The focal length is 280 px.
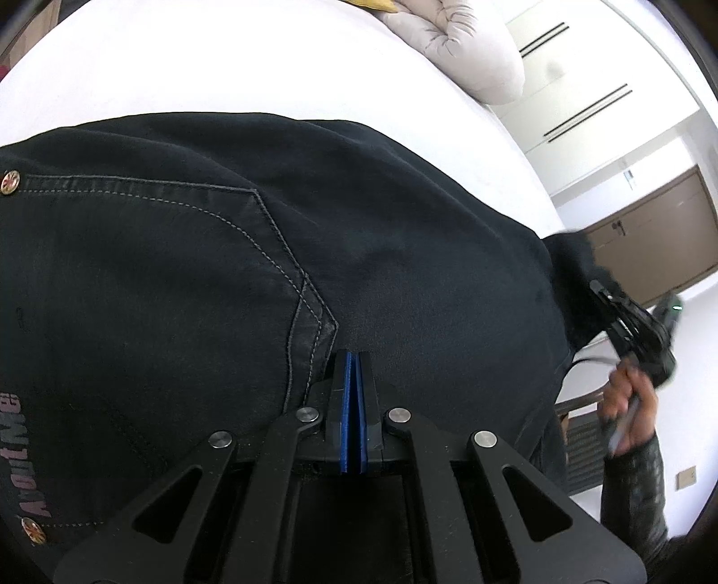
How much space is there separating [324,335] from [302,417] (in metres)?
0.06

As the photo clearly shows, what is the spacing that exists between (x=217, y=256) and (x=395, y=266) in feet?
0.33

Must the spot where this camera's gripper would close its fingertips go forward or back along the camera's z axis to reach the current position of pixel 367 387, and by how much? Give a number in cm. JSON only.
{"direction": "back", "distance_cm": 3.2}

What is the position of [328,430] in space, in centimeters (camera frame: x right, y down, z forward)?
(-0.6, 4.2, 7.7)

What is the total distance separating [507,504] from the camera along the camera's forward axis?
0.04m

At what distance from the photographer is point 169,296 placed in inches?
3.96

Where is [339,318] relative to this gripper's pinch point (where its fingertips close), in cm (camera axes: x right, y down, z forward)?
(-0.4, -2.2, 0.7)

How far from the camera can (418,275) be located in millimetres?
175

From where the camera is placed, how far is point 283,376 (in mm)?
116

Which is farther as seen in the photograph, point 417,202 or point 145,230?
point 417,202

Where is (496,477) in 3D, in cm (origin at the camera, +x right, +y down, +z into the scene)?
(3.7, 4.7, 5.1)

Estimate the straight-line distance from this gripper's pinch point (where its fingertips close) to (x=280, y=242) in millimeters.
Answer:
68

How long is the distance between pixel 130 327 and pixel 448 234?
0.694 ft

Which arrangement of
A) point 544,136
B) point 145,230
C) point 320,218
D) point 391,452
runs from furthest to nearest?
point 544,136 > point 320,218 > point 145,230 > point 391,452

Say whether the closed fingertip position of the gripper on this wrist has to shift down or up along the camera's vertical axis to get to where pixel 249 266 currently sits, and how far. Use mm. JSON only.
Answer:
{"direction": "up", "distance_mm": 47}

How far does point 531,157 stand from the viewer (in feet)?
6.31

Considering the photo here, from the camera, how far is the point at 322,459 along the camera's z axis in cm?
6.6

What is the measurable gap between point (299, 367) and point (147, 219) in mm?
99

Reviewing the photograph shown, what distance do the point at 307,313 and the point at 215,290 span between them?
0.144 feet

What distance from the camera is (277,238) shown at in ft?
0.44

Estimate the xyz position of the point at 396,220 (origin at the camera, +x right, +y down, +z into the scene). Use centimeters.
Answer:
(3.2, -4.8, 18.1)

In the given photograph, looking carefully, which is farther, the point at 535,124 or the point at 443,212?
the point at 535,124

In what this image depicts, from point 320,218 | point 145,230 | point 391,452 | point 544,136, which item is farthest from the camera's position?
point 544,136

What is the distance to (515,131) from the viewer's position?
192.7 centimetres

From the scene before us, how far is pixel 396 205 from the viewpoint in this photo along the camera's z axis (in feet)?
0.60

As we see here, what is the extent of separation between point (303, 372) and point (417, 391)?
0.217 ft
